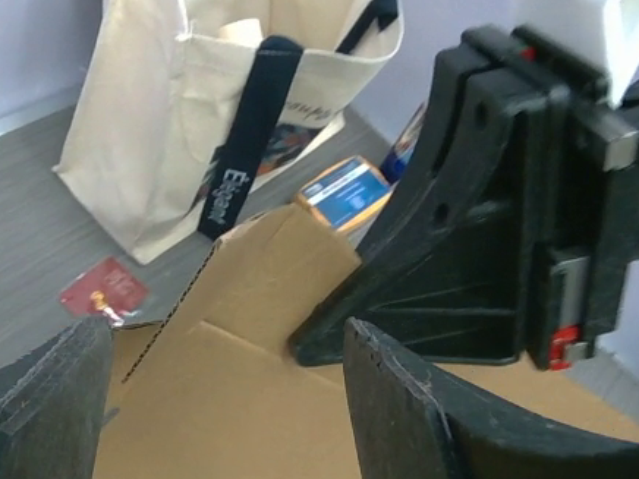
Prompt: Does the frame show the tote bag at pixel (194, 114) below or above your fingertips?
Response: above

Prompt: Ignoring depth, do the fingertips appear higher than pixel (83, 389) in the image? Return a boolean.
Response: true

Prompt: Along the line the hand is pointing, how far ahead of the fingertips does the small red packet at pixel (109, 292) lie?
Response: roughly 257 mm

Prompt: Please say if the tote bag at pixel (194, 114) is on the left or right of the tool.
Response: left

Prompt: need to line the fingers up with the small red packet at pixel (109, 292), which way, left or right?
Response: left

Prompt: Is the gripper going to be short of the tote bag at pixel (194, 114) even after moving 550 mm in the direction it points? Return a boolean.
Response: false

